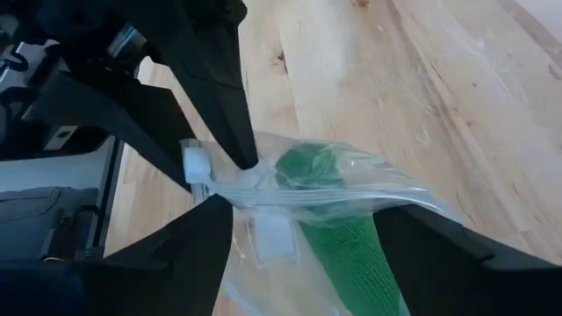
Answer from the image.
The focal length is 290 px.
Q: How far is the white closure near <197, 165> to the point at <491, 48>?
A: 0.284 m
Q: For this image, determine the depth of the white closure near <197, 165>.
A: 0.106 m
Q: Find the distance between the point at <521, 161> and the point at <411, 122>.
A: 0.078 m
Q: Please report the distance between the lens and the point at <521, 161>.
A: 0.196 m
